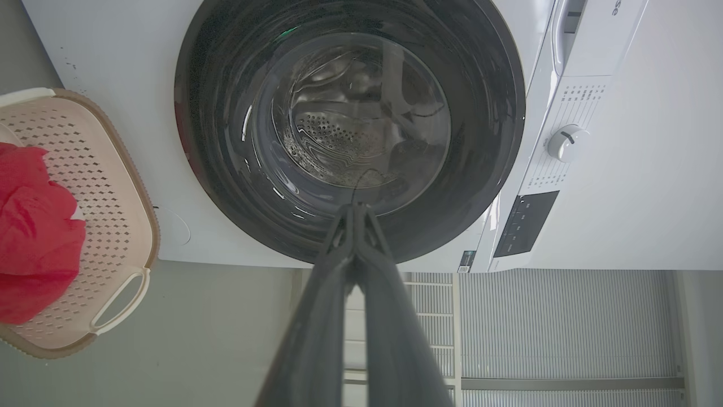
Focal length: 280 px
### Where along the depth axis is the door at column 226, row 142, counting from the camera?
1. 870 mm 2. 429 mm 3. 212 mm 4. 1763 mm
2

### How far is the spot at pixel column 192, row 211 from where the picture was taken?
1. 295 mm 2. 545 mm
2

### Who's farther from the camera here, the spot at pixel column 375, row 66 or the spot at pixel column 239, row 280?
1. the spot at pixel column 239, row 280 2. the spot at pixel column 375, row 66
1

### I wonder if the spot at pixel column 277, row 61 is further away from the camera than the spot at pixel column 658, row 165.
1. Yes 2. No
2

### How distant is the door at column 226, row 142 from the knob at column 566, row 143?
1. 923 mm 2. 303 mm 3. 529 mm 4. 173 mm
3

### Please report the distance between the lens and the spot at pixel column 66, row 78.
1. 407 mm 2. 1335 mm 3. 225 mm 4. 737 mm
1

